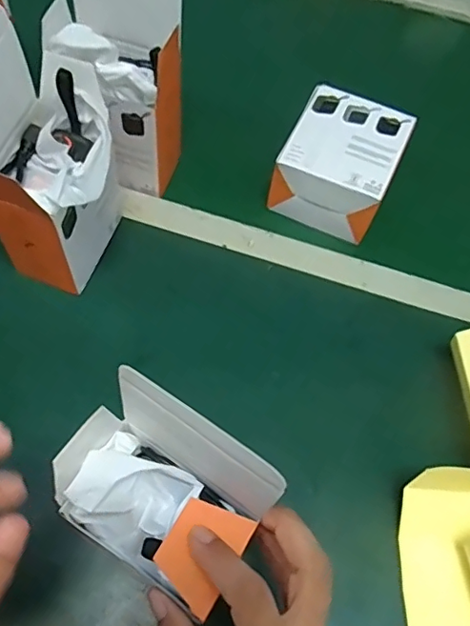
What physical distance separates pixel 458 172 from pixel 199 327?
1.817ft

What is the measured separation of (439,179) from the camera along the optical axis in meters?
0.865

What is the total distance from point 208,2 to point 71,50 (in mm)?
385

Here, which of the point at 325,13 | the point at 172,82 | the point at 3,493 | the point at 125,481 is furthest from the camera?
the point at 325,13

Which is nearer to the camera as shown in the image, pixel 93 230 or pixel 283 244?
pixel 93 230

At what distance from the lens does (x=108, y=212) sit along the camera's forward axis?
19.13 inches

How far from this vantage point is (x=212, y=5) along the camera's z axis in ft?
2.467

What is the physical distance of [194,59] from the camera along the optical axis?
30.98 inches

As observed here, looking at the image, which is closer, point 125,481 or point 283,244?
point 125,481

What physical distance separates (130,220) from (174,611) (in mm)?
351

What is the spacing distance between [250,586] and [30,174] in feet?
1.095

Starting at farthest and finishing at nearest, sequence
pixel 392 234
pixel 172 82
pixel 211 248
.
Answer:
pixel 392 234, pixel 211 248, pixel 172 82

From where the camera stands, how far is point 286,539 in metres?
0.277

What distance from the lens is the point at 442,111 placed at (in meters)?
0.852

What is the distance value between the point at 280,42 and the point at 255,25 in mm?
45

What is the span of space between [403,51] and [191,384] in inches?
24.78

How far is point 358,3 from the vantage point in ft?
2.595

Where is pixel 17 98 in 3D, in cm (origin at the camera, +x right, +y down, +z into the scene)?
(-16.4, -15.8, 41.0)

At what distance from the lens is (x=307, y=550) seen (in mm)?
272

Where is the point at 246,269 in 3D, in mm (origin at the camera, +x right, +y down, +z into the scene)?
(9, -38, 508)

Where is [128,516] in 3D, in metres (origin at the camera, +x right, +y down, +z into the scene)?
(-0.060, 0.114, 0.287)

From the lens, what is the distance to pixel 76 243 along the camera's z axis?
436 mm

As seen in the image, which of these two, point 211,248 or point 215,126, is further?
point 215,126
